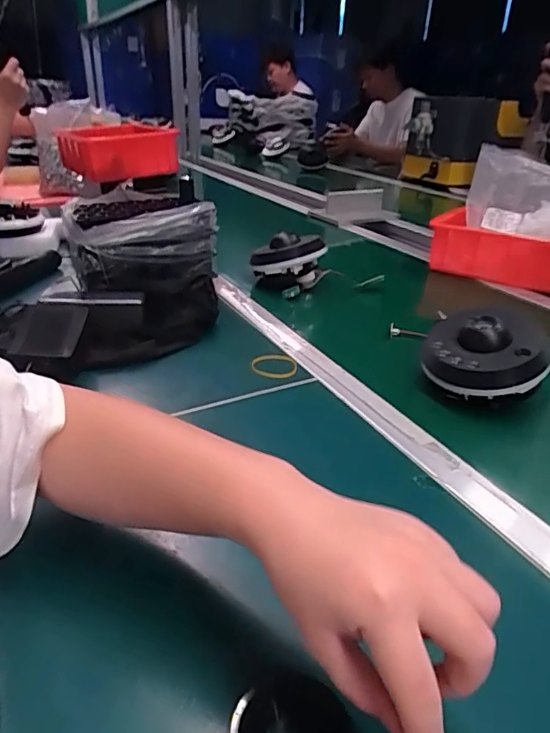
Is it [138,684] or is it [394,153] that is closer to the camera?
[138,684]

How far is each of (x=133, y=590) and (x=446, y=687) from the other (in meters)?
0.21

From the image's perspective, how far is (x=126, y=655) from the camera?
0.32 meters

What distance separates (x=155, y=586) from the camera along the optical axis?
36.3 cm

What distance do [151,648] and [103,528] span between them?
113 millimetres

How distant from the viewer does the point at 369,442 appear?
515mm

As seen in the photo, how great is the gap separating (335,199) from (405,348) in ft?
2.54

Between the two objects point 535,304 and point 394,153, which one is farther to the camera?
point 394,153

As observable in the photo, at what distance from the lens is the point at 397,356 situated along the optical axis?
75.0cm

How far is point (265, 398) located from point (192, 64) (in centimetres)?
224.9

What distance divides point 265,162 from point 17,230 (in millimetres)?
1681

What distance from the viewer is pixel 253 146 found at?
8.415 feet

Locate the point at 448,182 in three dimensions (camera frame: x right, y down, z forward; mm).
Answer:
(592, -630, 1802)

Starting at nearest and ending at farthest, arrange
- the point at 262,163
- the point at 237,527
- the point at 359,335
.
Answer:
the point at 237,527 → the point at 359,335 → the point at 262,163

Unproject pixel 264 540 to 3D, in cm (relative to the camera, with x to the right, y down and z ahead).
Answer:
(-0.5, 8.8, 26.5)

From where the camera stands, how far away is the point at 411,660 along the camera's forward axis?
21.7 centimetres

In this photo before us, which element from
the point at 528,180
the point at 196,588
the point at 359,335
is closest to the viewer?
the point at 196,588

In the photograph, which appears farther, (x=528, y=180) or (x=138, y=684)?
(x=528, y=180)

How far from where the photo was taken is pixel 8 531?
327 mm

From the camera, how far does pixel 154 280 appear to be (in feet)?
2.42

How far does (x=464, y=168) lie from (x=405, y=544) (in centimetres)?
169.8

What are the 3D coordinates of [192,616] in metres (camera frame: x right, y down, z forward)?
(-0.054, 0.163, 0.344)

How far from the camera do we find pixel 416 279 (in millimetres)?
1063
